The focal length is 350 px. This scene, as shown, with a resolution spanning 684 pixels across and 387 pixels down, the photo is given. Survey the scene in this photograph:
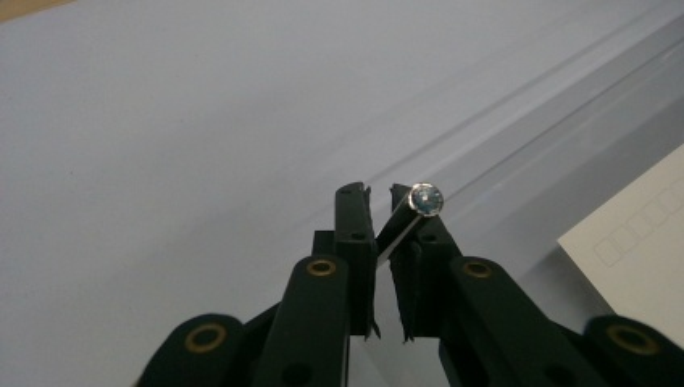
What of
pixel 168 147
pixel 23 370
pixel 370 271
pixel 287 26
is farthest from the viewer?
pixel 287 26

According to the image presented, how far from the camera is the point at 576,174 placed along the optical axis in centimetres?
17.6

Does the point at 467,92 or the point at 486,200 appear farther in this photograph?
the point at 467,92

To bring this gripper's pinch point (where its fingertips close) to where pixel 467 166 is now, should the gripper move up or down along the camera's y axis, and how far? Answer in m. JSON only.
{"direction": "up", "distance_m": 0.021}

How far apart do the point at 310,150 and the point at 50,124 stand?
13.3 centimetres

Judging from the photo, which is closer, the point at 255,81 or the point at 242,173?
the point at 242,173

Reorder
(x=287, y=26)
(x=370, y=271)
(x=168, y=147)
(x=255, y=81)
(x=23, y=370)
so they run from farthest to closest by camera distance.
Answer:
(x=287, y=26), (x=255, y=81), (x=168, y=147), (x=23, y=370), (x=370, y=271)

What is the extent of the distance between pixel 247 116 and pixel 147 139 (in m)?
0.051

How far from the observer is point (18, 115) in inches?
7.02

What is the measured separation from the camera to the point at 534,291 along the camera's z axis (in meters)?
0.148

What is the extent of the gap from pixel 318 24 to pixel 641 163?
19.8cm

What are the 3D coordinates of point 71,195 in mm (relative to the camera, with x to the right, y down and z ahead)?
(-124, 1, 159)

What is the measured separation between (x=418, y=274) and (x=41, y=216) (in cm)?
16.8

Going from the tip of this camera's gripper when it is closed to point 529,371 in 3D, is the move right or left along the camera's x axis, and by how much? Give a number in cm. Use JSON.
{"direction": "right", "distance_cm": 1.6}

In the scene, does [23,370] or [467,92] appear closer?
[23,370]

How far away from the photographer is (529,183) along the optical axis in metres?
0.173

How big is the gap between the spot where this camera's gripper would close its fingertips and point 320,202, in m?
0.054

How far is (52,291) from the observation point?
0.139 metres

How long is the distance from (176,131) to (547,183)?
189 mm

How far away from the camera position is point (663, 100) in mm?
202

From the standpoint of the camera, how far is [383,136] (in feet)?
0.598

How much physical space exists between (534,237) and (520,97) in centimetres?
8.6

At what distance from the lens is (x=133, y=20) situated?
21.5cm

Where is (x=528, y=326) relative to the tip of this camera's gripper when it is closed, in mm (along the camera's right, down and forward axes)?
(20, 14, -58)

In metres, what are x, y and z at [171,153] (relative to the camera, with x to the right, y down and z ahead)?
(-0.084, -0.020, 0.172)

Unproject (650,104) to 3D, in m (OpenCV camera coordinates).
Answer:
(0.178, -0.052, 0.201)

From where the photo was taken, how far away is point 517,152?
181 mm
